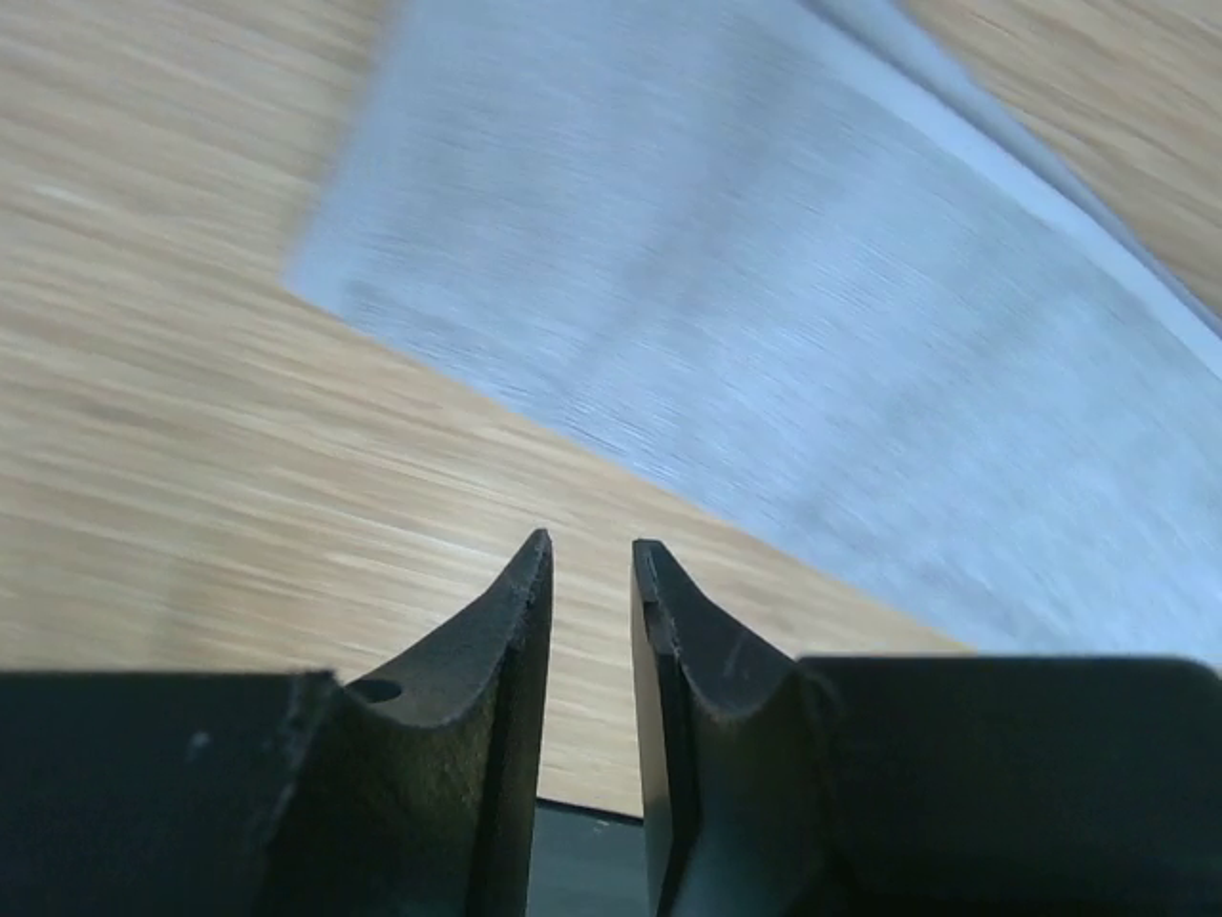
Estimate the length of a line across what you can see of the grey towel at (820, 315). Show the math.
Actual size ≈ 13.7 cm
Edges: (719, 513), (950, 65)
Apparent size = √((950 - 719)² + (513 - 65)²) = 504 px
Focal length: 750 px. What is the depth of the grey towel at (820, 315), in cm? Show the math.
Distance = focal length × actual size / apparent size = 750 × 13.7 / 504 = 20.4 cm
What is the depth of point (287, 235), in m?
0.19
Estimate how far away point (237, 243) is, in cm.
19.0
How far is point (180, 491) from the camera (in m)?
0.24
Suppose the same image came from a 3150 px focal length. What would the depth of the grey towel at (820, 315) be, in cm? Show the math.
Distance = focal length × actual size / apparent size = 3150 × 13.7 / 504 = 85.6 cm
